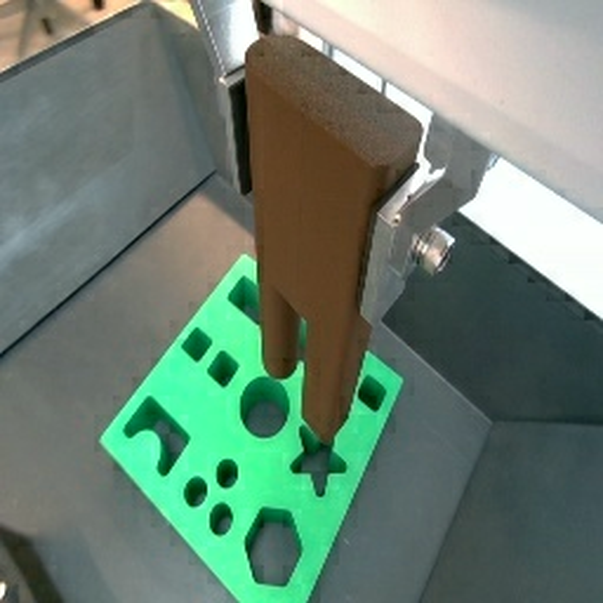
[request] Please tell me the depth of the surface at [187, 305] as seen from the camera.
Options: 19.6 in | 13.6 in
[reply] 19.6 in
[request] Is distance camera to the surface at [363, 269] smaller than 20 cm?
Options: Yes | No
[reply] Yes
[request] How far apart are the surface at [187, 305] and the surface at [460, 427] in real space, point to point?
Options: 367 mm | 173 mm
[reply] 367 mm
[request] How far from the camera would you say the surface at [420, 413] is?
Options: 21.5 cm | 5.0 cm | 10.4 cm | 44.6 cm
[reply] 44.6 cm
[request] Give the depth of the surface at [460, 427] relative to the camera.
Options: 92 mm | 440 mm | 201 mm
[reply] 440 mm
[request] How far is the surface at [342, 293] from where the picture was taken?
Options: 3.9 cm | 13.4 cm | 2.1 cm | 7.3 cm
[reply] 13.4 cm
